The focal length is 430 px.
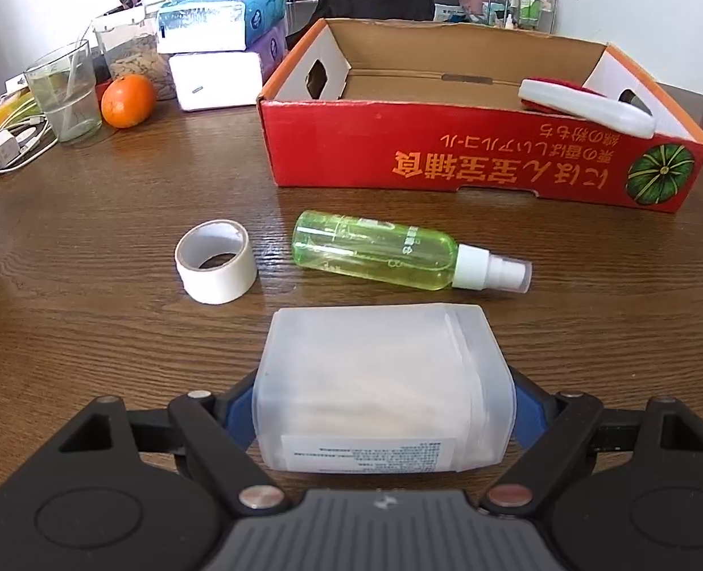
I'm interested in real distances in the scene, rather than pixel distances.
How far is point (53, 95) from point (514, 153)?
0.461 meters

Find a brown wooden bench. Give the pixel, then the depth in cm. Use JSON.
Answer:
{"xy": [77, 344], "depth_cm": 21.8}

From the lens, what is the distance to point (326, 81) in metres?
0.363

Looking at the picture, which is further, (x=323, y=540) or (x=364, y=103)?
(x=364, y=103)

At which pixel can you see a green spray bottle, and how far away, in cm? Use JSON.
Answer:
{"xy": [390, 257], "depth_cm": 21.5}

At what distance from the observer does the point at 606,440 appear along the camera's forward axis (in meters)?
0.083

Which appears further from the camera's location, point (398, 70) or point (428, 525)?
point (398, 70)

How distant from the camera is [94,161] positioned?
36.0 cm

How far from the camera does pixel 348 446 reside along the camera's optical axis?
11.8 cm

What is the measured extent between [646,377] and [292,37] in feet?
5.171

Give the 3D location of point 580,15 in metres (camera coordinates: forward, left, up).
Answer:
(1.280, -0.910, 1.096)

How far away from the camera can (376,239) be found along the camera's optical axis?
218 mm

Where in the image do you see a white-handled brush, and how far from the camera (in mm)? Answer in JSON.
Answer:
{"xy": [589, 114], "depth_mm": 215}

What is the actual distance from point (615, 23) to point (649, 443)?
1589mm

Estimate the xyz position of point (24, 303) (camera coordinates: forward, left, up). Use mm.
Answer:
(242, 240, -16)

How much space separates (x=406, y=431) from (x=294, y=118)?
0.675 ft

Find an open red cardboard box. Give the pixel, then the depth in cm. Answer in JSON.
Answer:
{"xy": [481, 157], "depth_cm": 25.9}

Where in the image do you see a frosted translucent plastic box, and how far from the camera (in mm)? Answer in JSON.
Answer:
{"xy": [384, 379], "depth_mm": 124}

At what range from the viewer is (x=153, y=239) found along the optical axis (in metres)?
0.274

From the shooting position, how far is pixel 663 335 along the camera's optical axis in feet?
0.649

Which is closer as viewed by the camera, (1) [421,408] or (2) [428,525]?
(2) [428,525]

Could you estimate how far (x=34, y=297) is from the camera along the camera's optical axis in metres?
0.245
